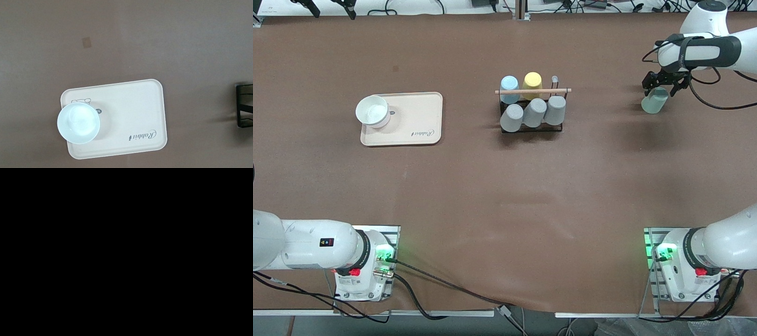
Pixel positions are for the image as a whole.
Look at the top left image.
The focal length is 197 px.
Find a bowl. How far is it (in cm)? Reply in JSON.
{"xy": [78, 123], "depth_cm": 58.5}
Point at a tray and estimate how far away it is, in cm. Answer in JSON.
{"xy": [138, 105], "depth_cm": 59.3}
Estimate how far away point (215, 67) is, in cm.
58.1
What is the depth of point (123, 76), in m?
0.585
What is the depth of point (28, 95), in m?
0.592
